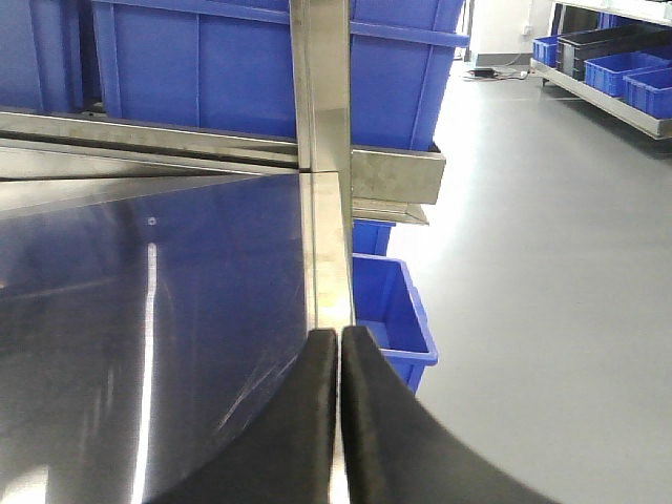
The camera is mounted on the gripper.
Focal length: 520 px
Prompt: Report the point-to-point distance between the small blue bin at [394, 306] and the spot at [181, 298]. Tell me briefly.
Response: roughly 0.87 m

Prompt: Report the point-to-point distance between the spot at [649, 167] and the spot at [609, 172]. Tell me briefly.
Response: roughly 0.25 m

Prompt: Report the point-to-point distance between the spot at [128, 148] and the spot at [655, 92]. Tell me briefly.
Response: roughly 2.92 m

Prompt: Report the point-to-point distance between the spot at [653, 434] and the spot at [625, 449]. Tell me briefly.
Response: roughly 0.10 m

